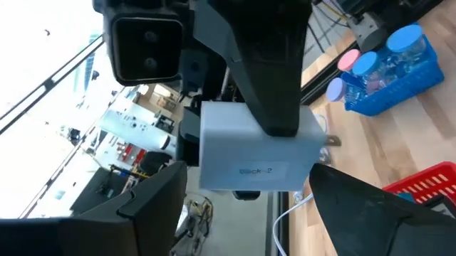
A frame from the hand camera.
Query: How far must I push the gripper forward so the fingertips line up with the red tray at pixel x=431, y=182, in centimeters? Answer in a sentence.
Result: Looking down the gripper's axis, the fingertips are behind the red tray at pixel x=431, y=182 by 15.3 cm.
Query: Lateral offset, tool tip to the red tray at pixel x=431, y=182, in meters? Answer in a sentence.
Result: Lining my fingers up with the red tray at pixel x=431, y=182 takes a sideways move of 0.244 m to the right.
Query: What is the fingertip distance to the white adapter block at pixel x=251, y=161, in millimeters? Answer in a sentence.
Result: The gap from the gripper tips to the white adapter block at pixel x=251, y=161 is around 10 mm.
